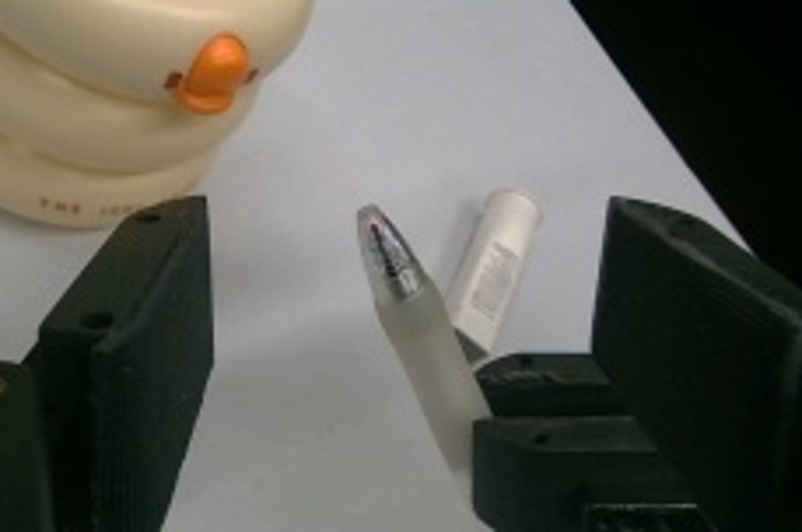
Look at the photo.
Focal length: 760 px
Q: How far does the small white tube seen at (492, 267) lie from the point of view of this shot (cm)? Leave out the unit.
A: 30.9
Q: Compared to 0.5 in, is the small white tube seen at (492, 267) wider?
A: yes
